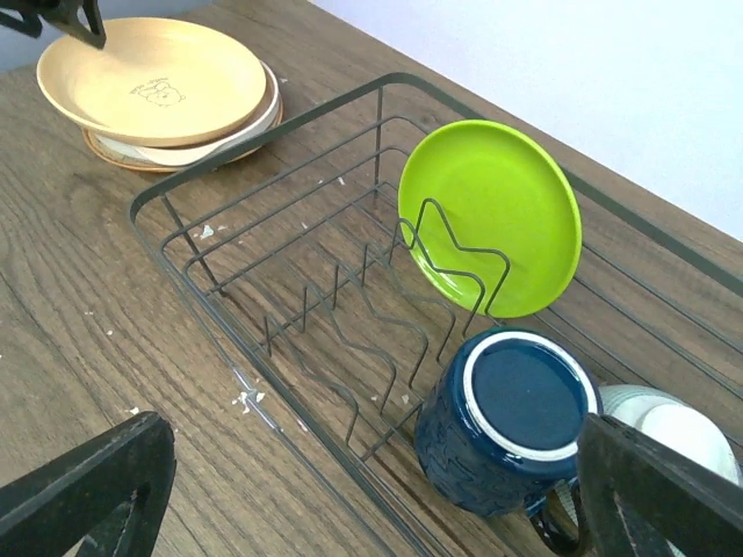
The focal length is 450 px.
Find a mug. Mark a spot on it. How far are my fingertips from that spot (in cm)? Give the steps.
Where the fingertips would meet: pixel (376, 441), depth ≈ 9.5 cm
Mug: pixel (499, 424), depth ≈ 21.8 cm
Forward = object depth - fingertip depth = 21.8 - 9.5 = 12.3 cm
Right of the fingertips ≈ 6.1 cm
Down from the fingertips ≈ 3.6 cm
Straight-line distance = √(forward² + right² + down²) = √(12.3² + 6.1² + 3.6²) = 14.2 cm
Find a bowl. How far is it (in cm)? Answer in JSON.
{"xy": [171, 81], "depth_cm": 46.1}
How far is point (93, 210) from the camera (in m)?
0.406
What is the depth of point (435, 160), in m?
0.340
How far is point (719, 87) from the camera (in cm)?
39.5
